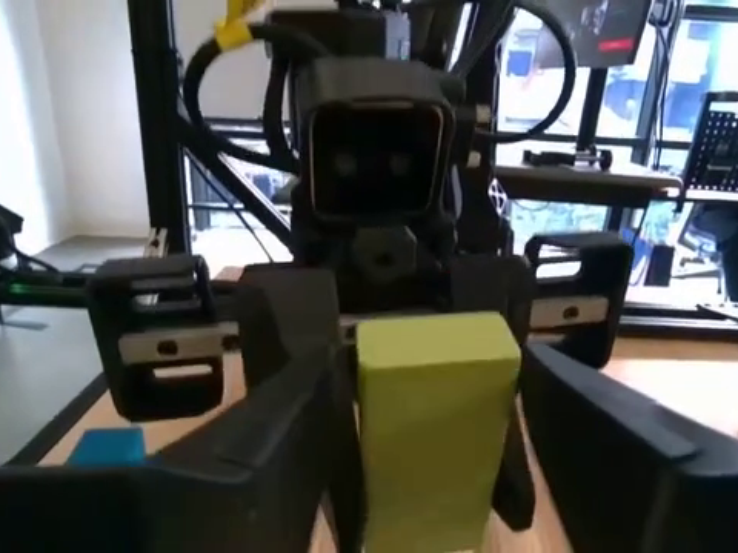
From the viewpoint of this photo, pixel (571, 252) is 175 mm away.
Comparing pixel (274, 208) with pixel (228, 329), the object at greater depth is pixel (274, 208).
From the lens, pixel (225, 79) is about 2946 mm away.
The 3D distance between pixel (228, 329) and pixel (575, 198) comes to 915 mm.
The picture puts pixel (2, 76) at a depth of 2766 mm.
Looking through the camera, pixel (575, 198) is about 948 mm away.
